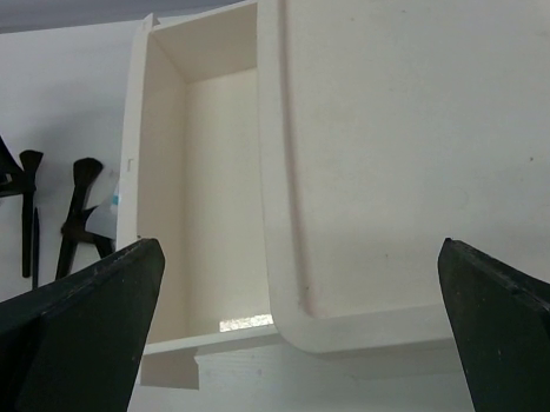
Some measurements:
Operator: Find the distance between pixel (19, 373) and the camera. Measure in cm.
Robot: Close to 8.0 centimeters.
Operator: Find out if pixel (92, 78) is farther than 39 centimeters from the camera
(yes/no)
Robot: yes
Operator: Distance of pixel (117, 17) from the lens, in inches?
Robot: I'd say 27.7 inches.
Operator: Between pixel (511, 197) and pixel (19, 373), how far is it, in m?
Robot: Somewhere around 0.212 meters.
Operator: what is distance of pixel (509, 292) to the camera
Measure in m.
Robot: 0.096 meters from the camera.
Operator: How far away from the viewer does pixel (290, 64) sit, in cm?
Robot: The depth is 28.0 centimeters.
